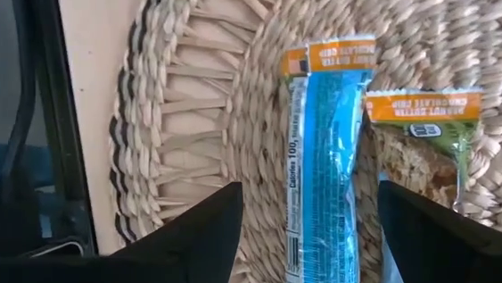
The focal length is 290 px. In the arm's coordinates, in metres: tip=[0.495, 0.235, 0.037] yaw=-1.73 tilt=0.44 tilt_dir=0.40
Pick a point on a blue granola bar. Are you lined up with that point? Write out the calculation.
Blue granola bar: at (325, 161)
Where the gripper would land: (314, 187)
Offset right in the picture ≈ 0.004 m
Offset up in the picture ≈ 0.011 m
Picture right, in the arm's axes = (cos(yaw), sin(yaw)) = (cos(-1.73), sin(-1.73)) = (-0.159, -0.987)
Picture up, in the arm's axes = (-sin(yaw), cos(yaw)) = (0.987, -0.159)
Move = offset right × picture right + offset up × picture up = 0.004 × (-0.159, -0.987) + 0.011 × (0.987, -0.159) = (0.010, -0.006) m
Goal = tip + move = (0.495, 0.235) + (0.010, -0.006) = (0.505, 0.229) m
Distance to move = √(0.010² + (-0.006)²) = 0.012 m
Lined up (within 0.02 m)? 0.012 < 0.02, so yes
